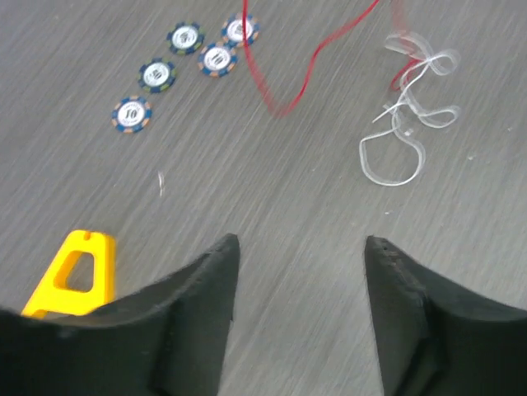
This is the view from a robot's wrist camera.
claw tip to the yellow triangle distance = 0.274 metres.
